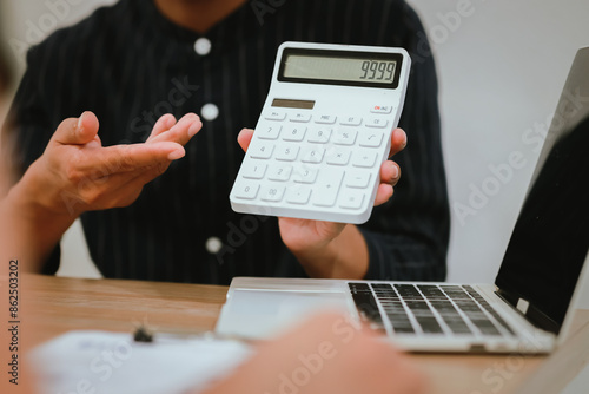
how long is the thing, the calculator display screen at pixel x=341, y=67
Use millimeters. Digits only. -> 93
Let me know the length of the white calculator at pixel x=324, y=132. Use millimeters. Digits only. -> 147
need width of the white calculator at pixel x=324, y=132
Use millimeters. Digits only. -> 98
